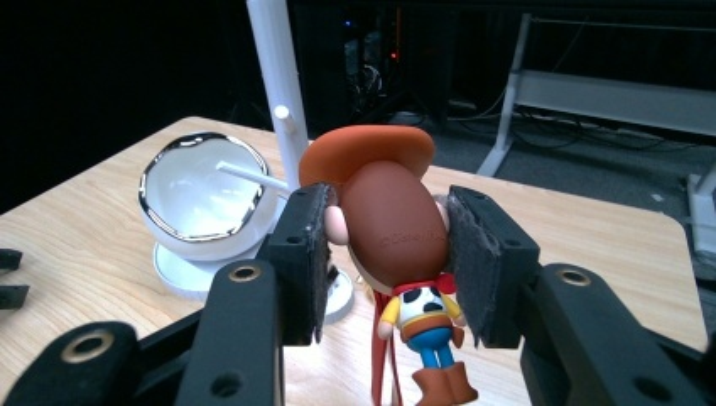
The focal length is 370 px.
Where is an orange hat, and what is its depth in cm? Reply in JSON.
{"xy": [353, 146], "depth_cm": 11.4}
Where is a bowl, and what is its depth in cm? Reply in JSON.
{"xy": [206, 208], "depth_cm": 41.7}
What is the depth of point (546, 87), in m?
1.492
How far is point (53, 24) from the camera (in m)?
1.016
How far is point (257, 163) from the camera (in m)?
0.380
